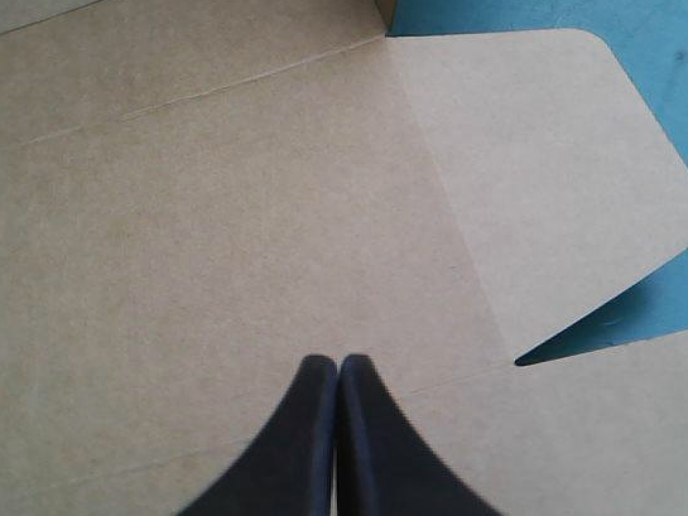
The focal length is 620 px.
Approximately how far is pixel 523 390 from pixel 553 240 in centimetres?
7.6

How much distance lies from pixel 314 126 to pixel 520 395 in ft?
0.561

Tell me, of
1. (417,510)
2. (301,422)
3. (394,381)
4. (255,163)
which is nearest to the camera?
(417,510)

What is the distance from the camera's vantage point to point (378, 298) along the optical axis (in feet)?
0.920

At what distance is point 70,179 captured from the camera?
0.322m

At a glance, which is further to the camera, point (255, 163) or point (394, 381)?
point (255, 163)

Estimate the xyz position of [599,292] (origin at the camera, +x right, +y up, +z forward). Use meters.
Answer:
(0.111, -0.015, 0.276)

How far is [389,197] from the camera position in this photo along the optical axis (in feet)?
1.002

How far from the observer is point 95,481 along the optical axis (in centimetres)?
24.0

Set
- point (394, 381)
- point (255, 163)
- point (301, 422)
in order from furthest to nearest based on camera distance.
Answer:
point (255, 163)
point (394, 381)
point (301, 422)

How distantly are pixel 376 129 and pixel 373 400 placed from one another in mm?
247

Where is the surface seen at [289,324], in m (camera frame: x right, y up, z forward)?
(-0.024, -0.029, 0.275)

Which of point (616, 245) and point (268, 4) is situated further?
point (268, 4)

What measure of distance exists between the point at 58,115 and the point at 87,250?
9.8cm

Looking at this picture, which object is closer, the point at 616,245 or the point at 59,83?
the point at 616,245

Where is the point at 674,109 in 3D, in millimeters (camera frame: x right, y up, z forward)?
(176, 79, 336)

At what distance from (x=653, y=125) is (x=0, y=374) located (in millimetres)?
332

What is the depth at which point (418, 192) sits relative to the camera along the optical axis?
30.7 centimetres

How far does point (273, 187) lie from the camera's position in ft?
1.024

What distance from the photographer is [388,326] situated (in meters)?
0.273

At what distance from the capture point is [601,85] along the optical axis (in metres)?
0.342

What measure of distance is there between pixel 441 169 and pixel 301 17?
5.63 inches

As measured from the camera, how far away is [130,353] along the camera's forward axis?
0.879ft
